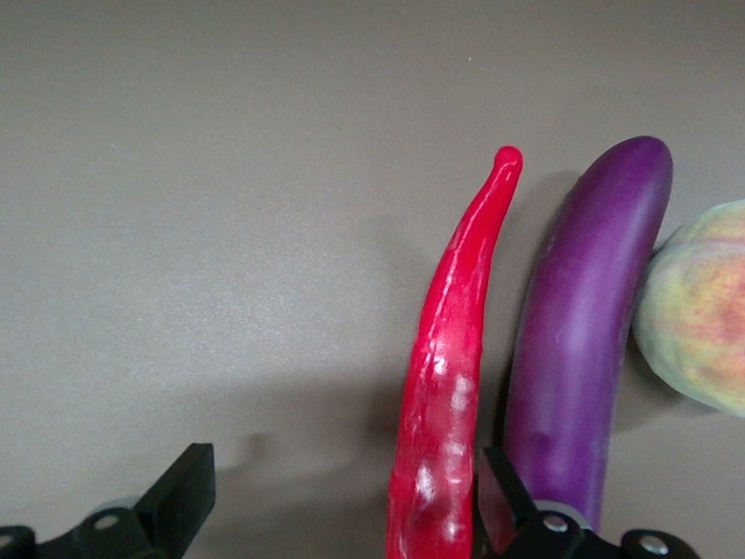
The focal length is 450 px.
**Listing them right to left as the camera sees them, which should I name first, the peach or the eggplant?**
the peach

**Imagine arms parked at each side of the frame. Which arm, right or left, would need to stretch more to reach the eggplant?**
left

**In a copy of this image mirrored top-to-bottom, is the peach to the right or left of the chili @ (460, 351)?**
right

